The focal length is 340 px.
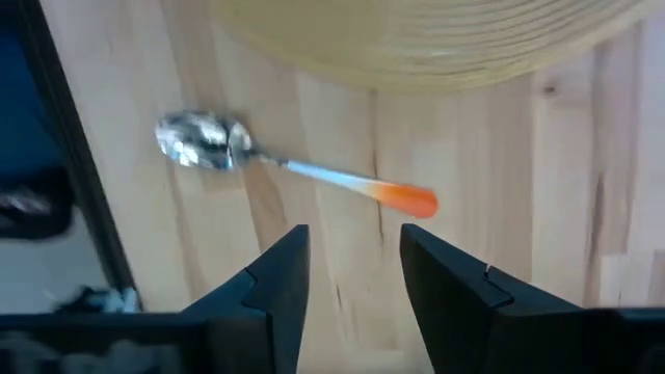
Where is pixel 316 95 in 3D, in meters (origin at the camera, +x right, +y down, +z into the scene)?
(-0.009, -0.053, 0.199)

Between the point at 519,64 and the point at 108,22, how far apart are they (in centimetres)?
23.5

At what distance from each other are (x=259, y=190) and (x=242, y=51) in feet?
0.28

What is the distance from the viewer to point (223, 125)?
200 millimetres

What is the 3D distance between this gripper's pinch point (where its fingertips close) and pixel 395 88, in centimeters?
11.5

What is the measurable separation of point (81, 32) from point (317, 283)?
21.2 centimetres

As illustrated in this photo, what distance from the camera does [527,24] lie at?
0.18 metres

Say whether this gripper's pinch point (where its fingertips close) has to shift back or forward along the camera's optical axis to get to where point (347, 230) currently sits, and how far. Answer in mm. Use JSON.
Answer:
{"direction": "forward", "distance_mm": 112}

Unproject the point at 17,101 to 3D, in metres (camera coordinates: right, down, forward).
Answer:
(-0.195, -0.052, 0.208)

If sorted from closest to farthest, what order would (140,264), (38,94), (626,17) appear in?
(626,17) → (38,94) → (140,264)

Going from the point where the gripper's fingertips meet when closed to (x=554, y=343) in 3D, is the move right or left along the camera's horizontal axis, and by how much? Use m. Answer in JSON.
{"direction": "right", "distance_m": 0.021}

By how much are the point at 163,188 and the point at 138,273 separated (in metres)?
0.07

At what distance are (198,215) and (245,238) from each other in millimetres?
35

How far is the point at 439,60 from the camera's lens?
7.36 inches

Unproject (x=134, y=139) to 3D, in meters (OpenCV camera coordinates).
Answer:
(-0.125, -0.029, 0.214)

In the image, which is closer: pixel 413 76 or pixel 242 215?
pixel 413 76

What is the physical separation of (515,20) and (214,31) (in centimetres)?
16.6

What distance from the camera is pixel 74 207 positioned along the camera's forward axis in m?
0.23

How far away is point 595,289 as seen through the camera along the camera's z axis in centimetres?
22.0

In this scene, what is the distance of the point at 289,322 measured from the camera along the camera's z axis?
74mm

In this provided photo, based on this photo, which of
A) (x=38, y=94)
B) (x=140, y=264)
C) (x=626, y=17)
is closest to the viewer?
(x=626, y=17)

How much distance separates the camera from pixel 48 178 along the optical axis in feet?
0.73

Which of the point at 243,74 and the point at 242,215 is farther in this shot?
the point at 242,215

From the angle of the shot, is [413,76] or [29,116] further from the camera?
[29,116]

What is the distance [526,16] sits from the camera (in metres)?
0.18

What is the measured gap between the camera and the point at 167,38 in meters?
0.20

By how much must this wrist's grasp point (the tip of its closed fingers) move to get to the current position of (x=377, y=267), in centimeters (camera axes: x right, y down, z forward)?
(2.1, 3.7, 11.7)
